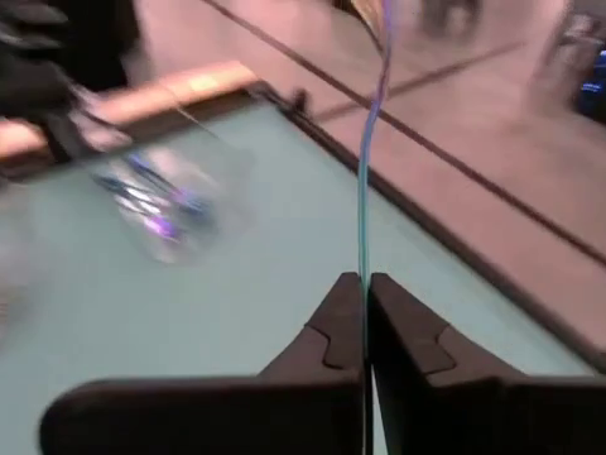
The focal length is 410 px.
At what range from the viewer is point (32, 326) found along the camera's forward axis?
1.588 ft

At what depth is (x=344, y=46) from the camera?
289.3 cm

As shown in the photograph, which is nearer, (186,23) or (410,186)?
(410,186)

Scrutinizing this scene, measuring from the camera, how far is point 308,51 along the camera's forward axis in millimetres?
2825

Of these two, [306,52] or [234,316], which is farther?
[306,52]

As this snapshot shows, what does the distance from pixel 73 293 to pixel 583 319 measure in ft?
5.40

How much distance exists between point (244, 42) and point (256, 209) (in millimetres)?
2569

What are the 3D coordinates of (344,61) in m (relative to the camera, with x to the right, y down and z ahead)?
(0.279, -1.115, 2.744)

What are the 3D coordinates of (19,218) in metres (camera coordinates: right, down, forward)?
(-0.395, -0.013, 0.596)

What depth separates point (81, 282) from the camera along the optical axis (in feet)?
1.72

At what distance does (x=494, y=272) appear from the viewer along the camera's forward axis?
1.758ft

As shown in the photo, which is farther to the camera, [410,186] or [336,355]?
[410,186]

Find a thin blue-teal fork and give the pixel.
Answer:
(364, 190)

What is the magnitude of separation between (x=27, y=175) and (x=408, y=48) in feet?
9.26

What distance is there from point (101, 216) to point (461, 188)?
1.70m

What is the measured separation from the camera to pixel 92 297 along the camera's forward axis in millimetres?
511

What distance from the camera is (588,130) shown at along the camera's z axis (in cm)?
230.9

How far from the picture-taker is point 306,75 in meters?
2.58
